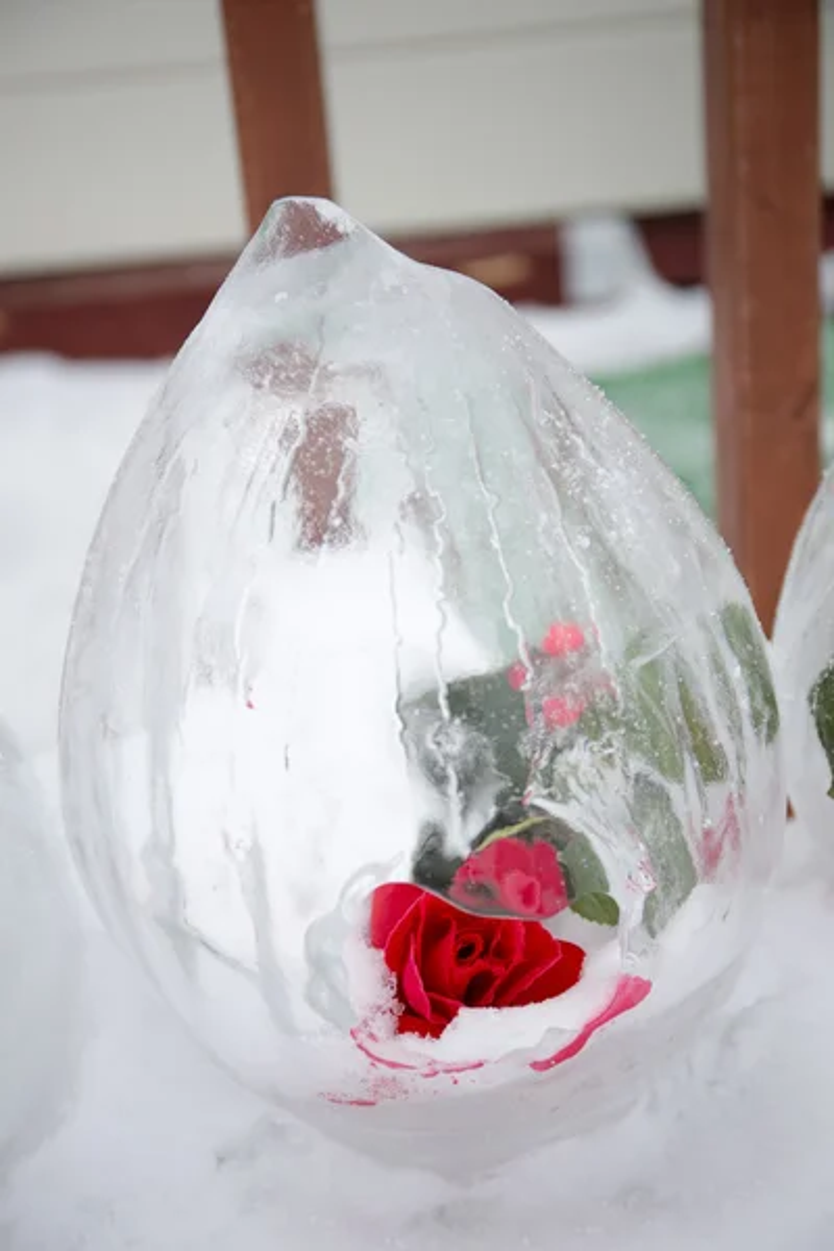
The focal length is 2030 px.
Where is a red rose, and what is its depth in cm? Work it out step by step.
Location: (463, 958)
Edges: (372, 941), (578, 978)
Size in pixels = √((578 − 372)² + (978 − 941)²) = 209 px
Physical size ≈ 5.7 cm
Distance from the camera = focal length × physical size / size in pixels = 2030 × 5.7 / 209 = 55.4 cm
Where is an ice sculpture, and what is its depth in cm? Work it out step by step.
Location: (413, 709)
Edges: (288, 201), (513, 1151)
Size in pixels = √((513 − 288)² + (1151 − 201)²) = 976 px
Physical size ≈ 26.5 cm
Distance from the camera = focal length × physical size / size in pixels = 2030 × 26.5 / 976 = 55.1 cm
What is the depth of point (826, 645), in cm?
63.6
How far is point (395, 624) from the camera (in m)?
0.537
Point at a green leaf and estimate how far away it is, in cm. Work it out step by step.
Location: (661, 851)
Edges: (651, 778), (668, 922)
Size in pixels = √((668 − 651)² + (922 − 778)²) = 145 px
Physical size ≈ 4.0 cm
Distance from the camera = focal length × physical size / size in pixels = 2030 × 4.0 / 145 = 56.0 cm
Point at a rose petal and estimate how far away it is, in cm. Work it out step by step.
Location: (597, 1022)
Edges: (538, 1072), (645, 978)
Size in pixels = √((645 − 538)² + (1072 − 978)²) = 142 px
Physical size ≈ 3.9 cm
Distance from the camera = focal length × physical size / size in pixels = 2030 × 3.9 / 142 = 55.8 cm
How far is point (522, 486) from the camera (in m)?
0.549
